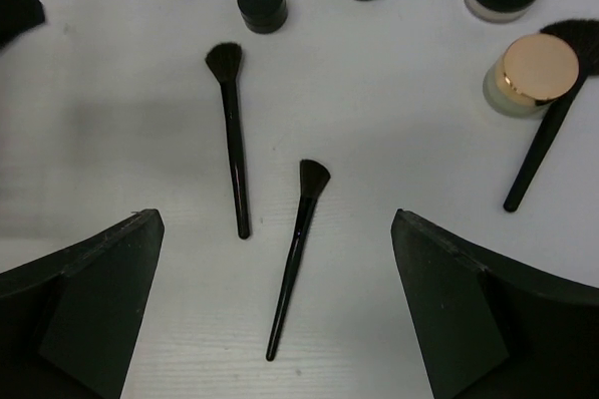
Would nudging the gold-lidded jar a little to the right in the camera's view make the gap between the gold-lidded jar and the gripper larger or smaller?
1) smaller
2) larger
2
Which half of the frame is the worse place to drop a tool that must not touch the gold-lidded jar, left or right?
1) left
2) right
2
